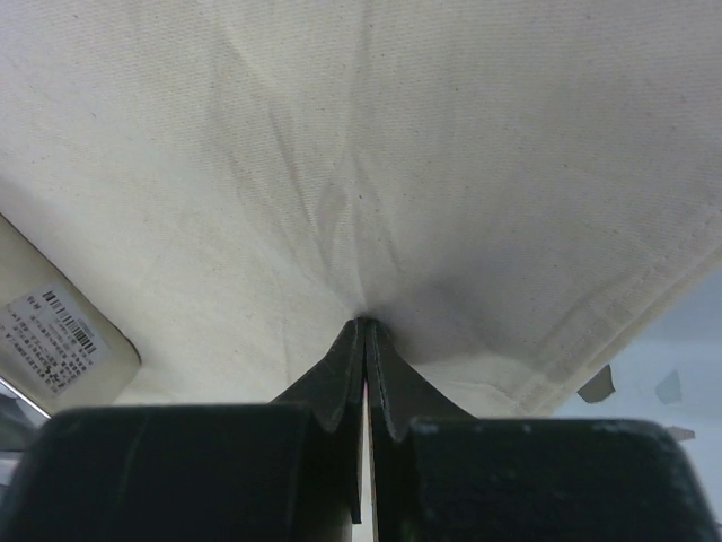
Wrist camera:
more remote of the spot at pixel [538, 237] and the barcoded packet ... the barcoded packet
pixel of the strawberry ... strawberry not found
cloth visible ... yep
